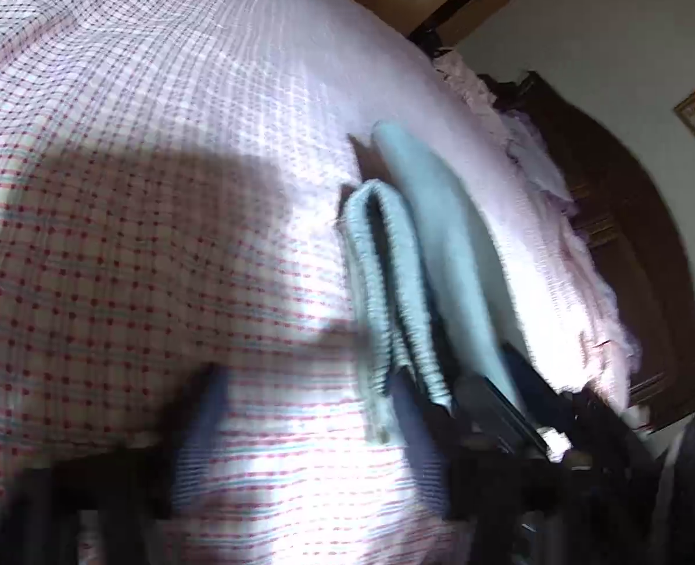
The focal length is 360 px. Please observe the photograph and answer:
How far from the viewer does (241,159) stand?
0.165 meters

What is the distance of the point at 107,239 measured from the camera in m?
0.099

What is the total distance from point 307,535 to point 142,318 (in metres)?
0.099

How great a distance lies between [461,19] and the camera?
2125 mm

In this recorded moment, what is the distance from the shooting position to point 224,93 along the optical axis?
180mm

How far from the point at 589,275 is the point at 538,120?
3.761ft

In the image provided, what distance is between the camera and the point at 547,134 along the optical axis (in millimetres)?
1583

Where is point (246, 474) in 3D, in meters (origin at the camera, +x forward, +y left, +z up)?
(0.104, 0.032, -0.064)

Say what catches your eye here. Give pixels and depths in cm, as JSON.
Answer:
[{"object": "checked bed", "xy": [88, 173], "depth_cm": 10.1}]

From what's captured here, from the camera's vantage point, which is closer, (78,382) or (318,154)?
(78,382)

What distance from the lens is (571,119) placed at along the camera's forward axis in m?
1.512

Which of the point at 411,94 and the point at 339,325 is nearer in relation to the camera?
the point at 339,325

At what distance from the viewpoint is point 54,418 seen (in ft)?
0.220

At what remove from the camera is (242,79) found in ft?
0.661

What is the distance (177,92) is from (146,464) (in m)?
0.173

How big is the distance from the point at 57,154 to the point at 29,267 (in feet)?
0.158

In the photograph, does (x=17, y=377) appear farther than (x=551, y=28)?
No

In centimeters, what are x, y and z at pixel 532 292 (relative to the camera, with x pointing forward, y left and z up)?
(50.2, -28.7, -1.5)
